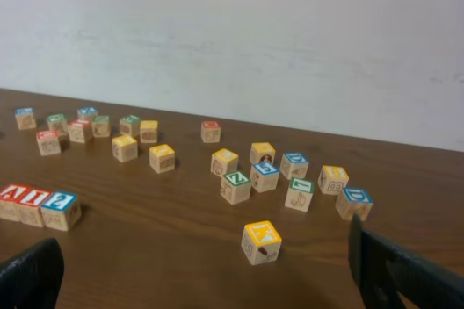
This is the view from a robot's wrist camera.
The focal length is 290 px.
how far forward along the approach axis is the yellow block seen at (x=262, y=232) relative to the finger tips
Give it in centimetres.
approximately 16.8 cm
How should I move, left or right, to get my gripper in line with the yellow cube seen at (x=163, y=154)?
left
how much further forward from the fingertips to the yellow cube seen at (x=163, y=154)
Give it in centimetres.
approximately 31.4 cm
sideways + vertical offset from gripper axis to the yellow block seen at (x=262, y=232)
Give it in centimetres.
right: 6.4 cm; down: 12.5 cm
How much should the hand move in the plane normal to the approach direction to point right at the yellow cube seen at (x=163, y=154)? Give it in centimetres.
left: 5.7 cm; down: 10.1 cm
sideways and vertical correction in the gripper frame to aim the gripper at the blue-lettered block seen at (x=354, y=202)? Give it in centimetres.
right: 19.1 cm; down: 12.7 cm
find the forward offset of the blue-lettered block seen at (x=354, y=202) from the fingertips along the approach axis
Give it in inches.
approximately 8.9 in
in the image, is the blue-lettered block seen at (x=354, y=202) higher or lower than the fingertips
higher
